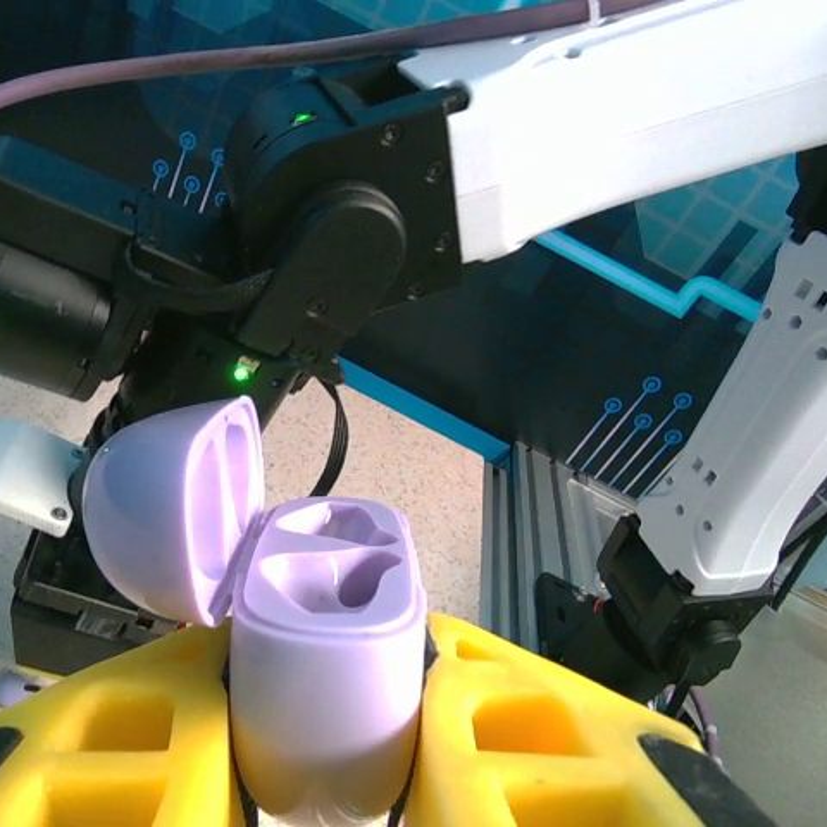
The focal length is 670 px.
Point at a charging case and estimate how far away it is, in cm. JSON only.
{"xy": [326, 638], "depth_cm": 6.1}
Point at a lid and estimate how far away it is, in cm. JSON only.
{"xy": [173, 517], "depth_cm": 6.6}
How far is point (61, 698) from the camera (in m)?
0.07
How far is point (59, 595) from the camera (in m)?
0.24
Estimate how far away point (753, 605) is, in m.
0.39
